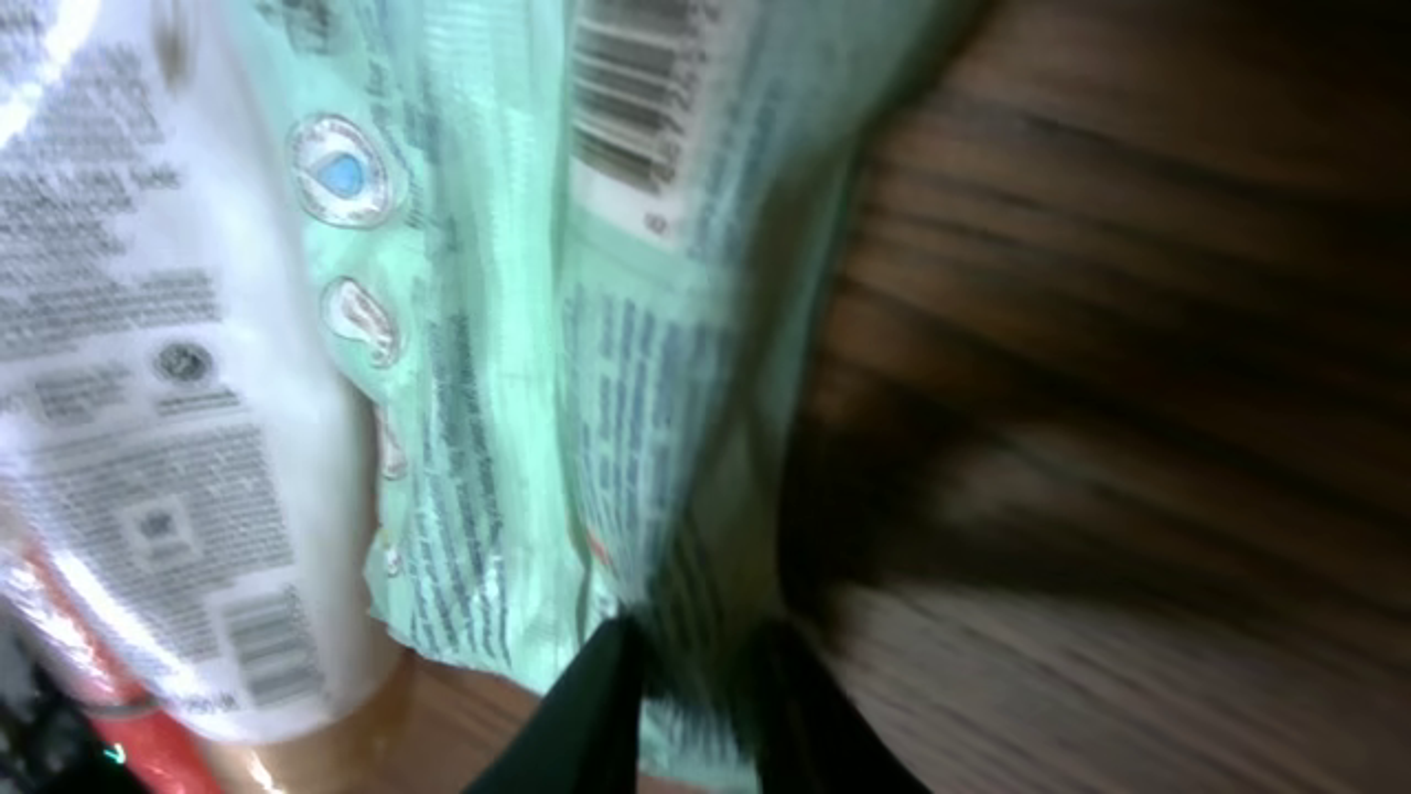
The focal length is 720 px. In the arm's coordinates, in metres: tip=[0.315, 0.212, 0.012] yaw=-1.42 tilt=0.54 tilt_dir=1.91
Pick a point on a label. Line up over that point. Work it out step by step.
Label: at (188, 451)
Going straight down, the gripper lands at: (697, 656)
Gap right in the picture ≈ -0.092 m
Gap up in the picture ≈ 0.009 m
Picture right, in the arm's axes = (cos(yaw), sin(yaw)) = (cos(-1.42), sin(-1.42)) = (0.150, -0.989)
Picture up, in the arm's axes = (-sin(yaw), cos(yaw)) = (0.989, 0.150)
Move = gap right × picture right + gap up × picture up = -0.092 × (0.150, -0.989) + 0.009 × (0.989, 0.150) = (-0.005, 0.092) m
Target = tip + move = (0.315, 0.212) + (-0.005, 0.092) = (0.310, 0.304) m
Distance to move = √((-0.005)² + 0.092²) = 0.092 m
Lined up before moving (within 0.02 m)? 0.092 ≥ 0.02, so no
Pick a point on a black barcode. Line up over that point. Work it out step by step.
Black barcode: at (276, 658)
Going straight down, the gripper lands at: (697, 656)
Gap right in the picture ≈ -0.088 m
Gap up in the picture ≈ -0.038 m
Picture right, in the arm's axes = (cos(yaw), sin(yaw)) = (cos(-1.42), sin(-1.42)) = (0.150, -0.989)
Picture up, in the arm's axes = (-sin(yaw), cos(yaw)) = (0.989, 0.150)
Move = gap right × picture right + gap up × picture up = -0.088 × (0.150, -0.989) + (-0.038) × (0.989, 0.150) = (-0.051, 0.081) m
Target = tip + move = (0.315, 0.212) + (-0.051, 0.081) = (0.264, 0.293) m
Distance to move = √((-0.051)² + 0.081²) = 0.096 m
Lined up before moving (within 0.02 m)? 0.096 ≥ 0.02, so no
